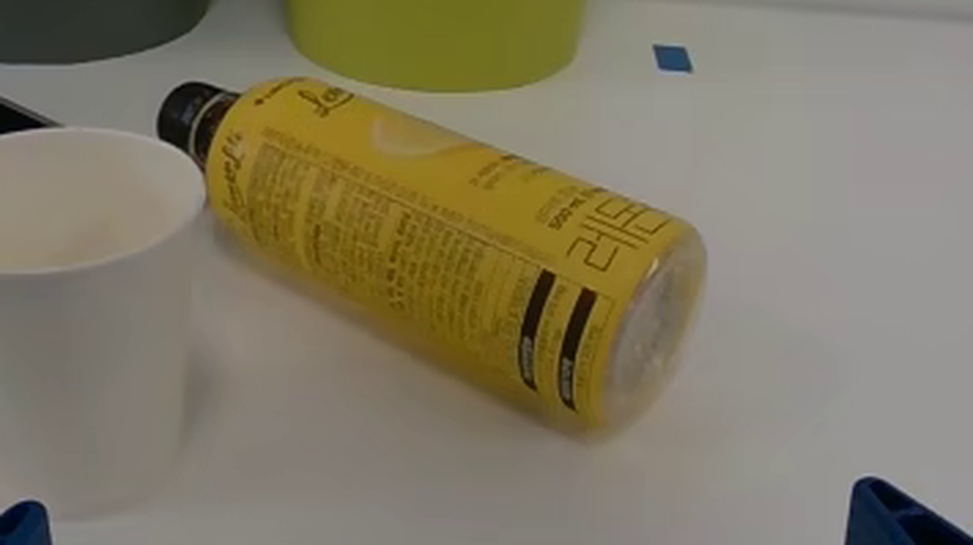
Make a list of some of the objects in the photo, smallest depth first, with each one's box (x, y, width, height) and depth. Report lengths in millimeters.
1. yellow bottle: [159, 77, 548, 353], 290 mm
2. blue tape piece: [652, 44, 41, 30], 594 mm

